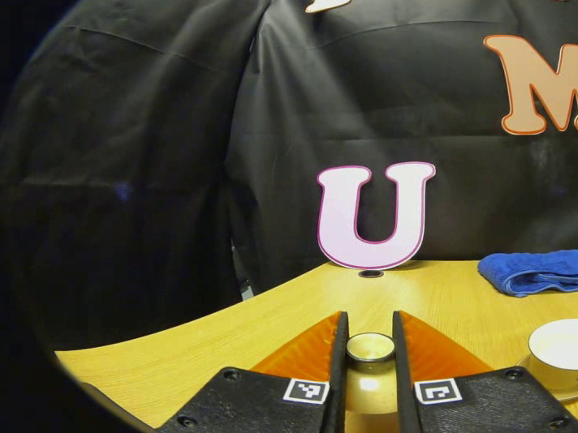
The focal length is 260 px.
Prompt: Range to the folded blue towel at <560, 268>?
Response: Approximately 9.6 inches

Prompt: Where along the depth axis is point <561, 49>, counting from the camera?
Response: Approximately 9.2 inches

Prompt: please estimate depth for point <260, 113>
Response: Approximately 33.9 inches

Prompt: Work out whether point <329, 165> or point <269, 123> is the more distant one.
Response: Point <269, 123>

Prompt: Camera-to-point <501, 172> range?
Response: Approximately 17.0 inches

Prompt: Give the depth of point <471, 335> relative to the camera.
Response: Approximately 8.5 inches

